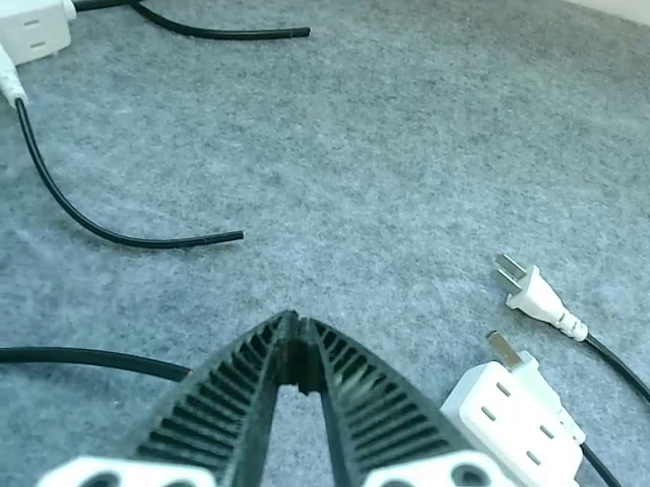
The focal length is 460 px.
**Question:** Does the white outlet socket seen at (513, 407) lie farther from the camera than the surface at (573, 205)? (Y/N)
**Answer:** N.

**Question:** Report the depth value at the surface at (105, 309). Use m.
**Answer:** 0.176

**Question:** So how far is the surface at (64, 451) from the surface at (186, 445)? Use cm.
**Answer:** 9.9

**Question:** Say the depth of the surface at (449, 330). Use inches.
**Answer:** 8.3

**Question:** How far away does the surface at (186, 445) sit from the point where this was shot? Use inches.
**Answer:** 3.2

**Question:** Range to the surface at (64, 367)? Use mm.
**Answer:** 163

